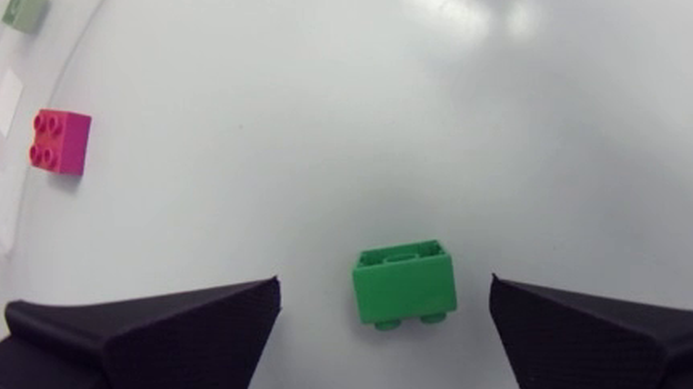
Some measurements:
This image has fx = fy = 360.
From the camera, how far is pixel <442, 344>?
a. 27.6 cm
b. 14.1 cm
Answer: b
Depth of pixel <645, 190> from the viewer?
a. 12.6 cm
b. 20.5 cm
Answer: a
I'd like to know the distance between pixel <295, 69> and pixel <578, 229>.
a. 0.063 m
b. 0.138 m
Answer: b
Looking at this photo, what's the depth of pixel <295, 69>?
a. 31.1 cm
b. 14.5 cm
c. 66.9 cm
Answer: b
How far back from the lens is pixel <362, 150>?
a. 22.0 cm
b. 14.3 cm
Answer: b
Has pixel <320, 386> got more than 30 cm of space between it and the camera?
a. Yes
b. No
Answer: b
